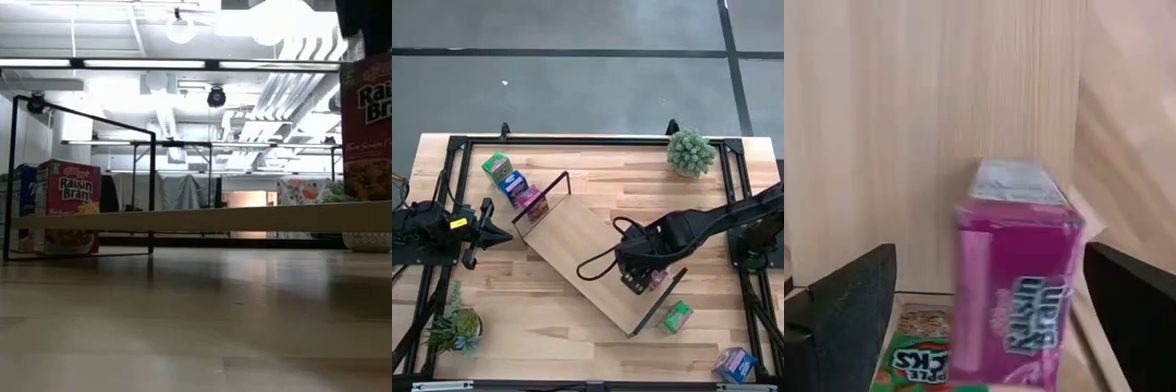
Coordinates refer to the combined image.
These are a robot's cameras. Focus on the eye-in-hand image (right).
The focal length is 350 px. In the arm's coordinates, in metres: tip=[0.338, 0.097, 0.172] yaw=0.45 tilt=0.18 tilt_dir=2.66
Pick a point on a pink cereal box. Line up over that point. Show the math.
Pink cereal box: pixel (1018, 288)
Spot straight below the gripper: (996, 246)
Gap right in the image ≈ 0.008 m
Gap up in the image ≈ -0.014 m
Image right, in the arm's axes = (cos(yaw), sin(yaw)) = (cos(0.45), sin(0.45)) = (0.900, 0.435)
Image up, in the arm's axes = (-sin(yaw), cos(yaw)) = (-0.435, 0.900)
Move = gap right * image right + gap up * image up = 0.008 * (0.900, 0.435) + (-0.014) * (-0.435, 0.900) = (0.013, -0.009) m
New position = tip + move = (0.338, 0.097) + (0.013, -0.009) = (0.351, 0.088) m
Distance to move = sqrt(0.013^2 + (-0.009)^2) = 0.016 m
Lined up to begin with (within 0.02 m)? 0.016 < 0.02, so yes
